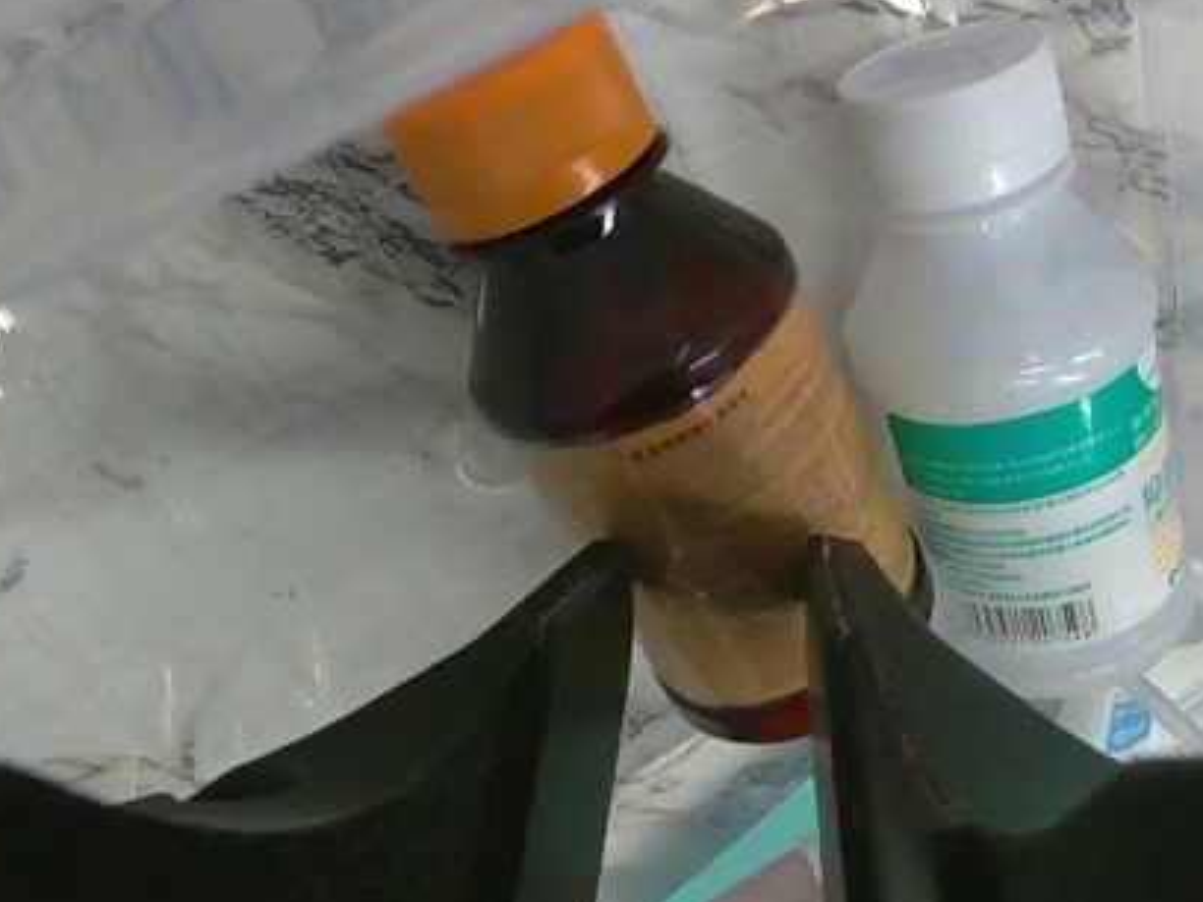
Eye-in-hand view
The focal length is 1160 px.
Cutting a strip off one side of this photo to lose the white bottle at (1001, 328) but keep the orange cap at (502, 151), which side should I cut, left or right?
Right.
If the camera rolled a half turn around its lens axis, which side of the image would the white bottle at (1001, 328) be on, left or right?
Left.
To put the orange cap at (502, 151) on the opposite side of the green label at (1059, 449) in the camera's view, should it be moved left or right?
Right.
